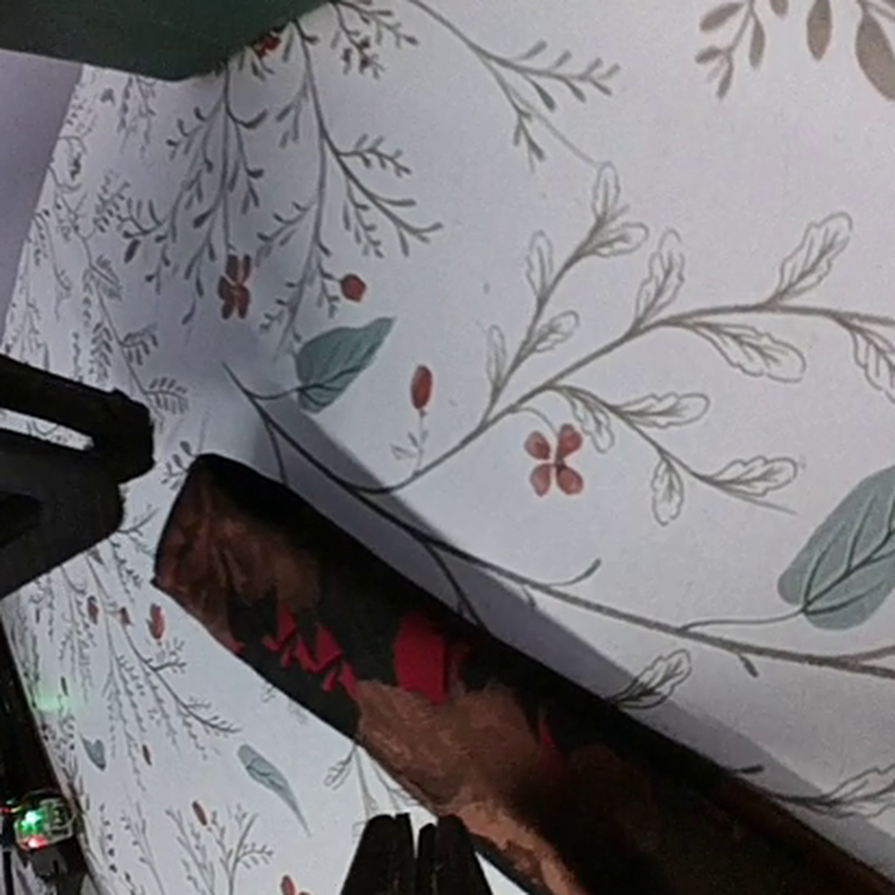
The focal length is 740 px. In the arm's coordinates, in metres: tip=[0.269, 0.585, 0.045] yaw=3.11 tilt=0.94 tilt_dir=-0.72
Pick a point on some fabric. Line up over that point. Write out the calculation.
Fabric: pixel (565, 416)
Spot straight below the gripper: (507, 808)
Offset right in the picture ≈ 0.006 m
Offset up in the picture ≈ 0.061 m
Picture right, in the arm's axes = (cos(yaw), sin(yaw)) = (cos(3.11), sin(3.11)) = (-1.000, 0.032)
Picture up, in the arm's axes = (-sin(yaw), cos(yaw)) = (-0.032, -1.000)
Move = offset right × picture right + offset up × picture up = 0.006 × (-1.000, 0.032) + 0.061 × (-0.032, -1.000) = (-0.008, -0.061) m
Goal = tip + move = (0.269, 0.585) + (-0.008, -0.061) = (0.261, 0.524) m
Distance to move = √((-0.008)² + (-0.061)²) = 0.062 m
Lined up already (within 0.02 m)? 0.062 ≥ 0.02, so no
